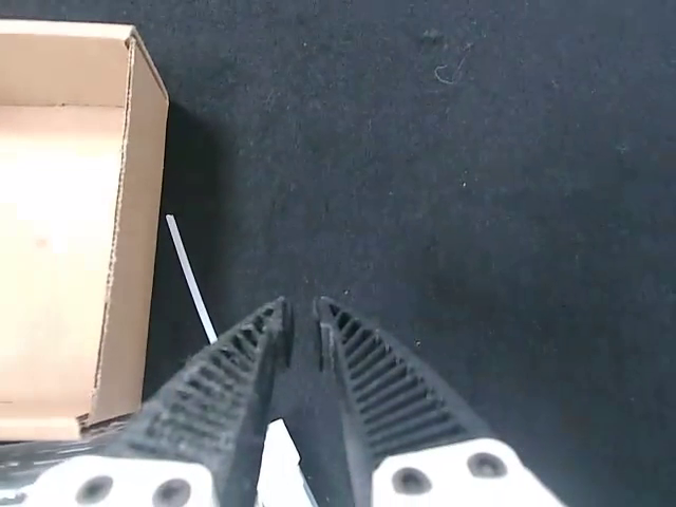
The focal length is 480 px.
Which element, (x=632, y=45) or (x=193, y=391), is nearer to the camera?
(x=193, y=391)

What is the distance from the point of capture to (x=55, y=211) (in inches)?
8.68

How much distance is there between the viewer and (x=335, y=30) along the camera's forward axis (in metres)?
0.249

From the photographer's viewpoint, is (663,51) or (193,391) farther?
(663,51)

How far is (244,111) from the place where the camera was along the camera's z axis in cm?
23.7

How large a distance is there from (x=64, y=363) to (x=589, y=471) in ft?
0.747

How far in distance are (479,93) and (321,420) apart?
6.92 inches

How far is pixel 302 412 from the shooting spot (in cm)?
20.4

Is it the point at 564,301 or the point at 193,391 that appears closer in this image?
the point at 193,391

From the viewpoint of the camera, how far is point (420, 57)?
9.73 inches

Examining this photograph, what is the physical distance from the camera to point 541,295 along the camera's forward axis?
220mm

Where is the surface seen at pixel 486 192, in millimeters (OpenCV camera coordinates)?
(75, -26, 231)

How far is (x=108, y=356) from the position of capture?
164 mm

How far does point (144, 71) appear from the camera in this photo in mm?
192

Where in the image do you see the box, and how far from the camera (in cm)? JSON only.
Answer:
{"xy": [64, 212], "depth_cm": 22.0}

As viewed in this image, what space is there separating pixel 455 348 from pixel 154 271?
0.456ft

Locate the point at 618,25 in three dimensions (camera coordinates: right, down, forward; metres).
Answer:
(0.154, -0.119, 0.257)

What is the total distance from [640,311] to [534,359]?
56 millimetres
